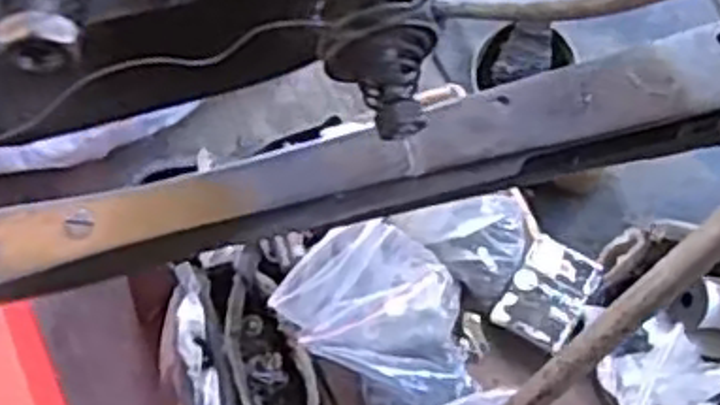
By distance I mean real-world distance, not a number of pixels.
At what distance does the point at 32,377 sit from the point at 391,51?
468 millimetres

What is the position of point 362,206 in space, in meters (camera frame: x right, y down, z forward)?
(0.001, 0.001, 0.318)

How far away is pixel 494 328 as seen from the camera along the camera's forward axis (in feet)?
2.16

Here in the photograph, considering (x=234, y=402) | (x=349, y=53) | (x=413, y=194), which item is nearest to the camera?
(x=349, y=53)

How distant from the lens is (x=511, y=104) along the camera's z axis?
0.32 m

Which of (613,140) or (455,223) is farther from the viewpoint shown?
(455,223)

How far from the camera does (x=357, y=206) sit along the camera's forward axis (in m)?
0.32

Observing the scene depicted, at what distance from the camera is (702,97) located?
318 millimetres

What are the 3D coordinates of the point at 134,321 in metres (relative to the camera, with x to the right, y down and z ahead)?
(-0.154, 0.081, 0.727)

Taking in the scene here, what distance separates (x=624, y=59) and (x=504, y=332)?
356 mm

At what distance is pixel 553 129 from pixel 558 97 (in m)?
0.01

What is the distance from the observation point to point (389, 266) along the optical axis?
61.6cm

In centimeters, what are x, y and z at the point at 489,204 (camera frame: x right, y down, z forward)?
(8.1, 0.1, 66.3)

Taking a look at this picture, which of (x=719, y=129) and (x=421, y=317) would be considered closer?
(x=719, y=129)

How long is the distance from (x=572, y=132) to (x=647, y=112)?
0.079 ft

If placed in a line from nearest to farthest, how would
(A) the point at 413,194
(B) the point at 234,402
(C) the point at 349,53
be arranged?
(C) the point at 349,53, (A) the point at 413,194, (B) the point at 234,402

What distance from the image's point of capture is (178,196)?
31.1cm

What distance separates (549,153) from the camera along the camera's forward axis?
0.32 m

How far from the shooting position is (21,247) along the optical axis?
1.004 ft

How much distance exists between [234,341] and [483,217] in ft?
0.55

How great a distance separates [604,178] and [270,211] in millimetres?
490

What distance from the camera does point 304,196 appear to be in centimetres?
31.5

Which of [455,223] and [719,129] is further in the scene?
[455,223]
